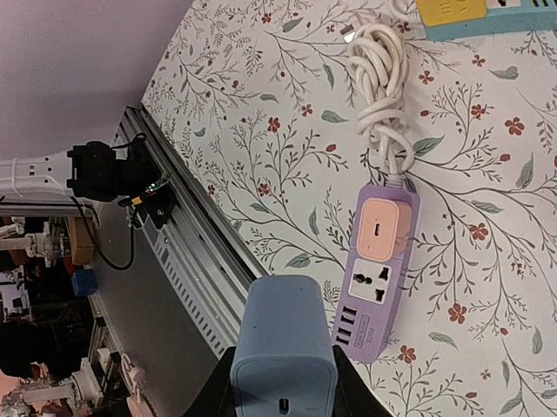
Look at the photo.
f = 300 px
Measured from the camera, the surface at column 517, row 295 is 19 centimeters away.
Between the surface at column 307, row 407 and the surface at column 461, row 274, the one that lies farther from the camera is the surface at column 461, row 274.
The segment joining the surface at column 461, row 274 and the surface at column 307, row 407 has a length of 21 centimeters.
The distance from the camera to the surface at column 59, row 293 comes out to 262 centimeters.
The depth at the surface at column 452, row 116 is 22 centimeters.
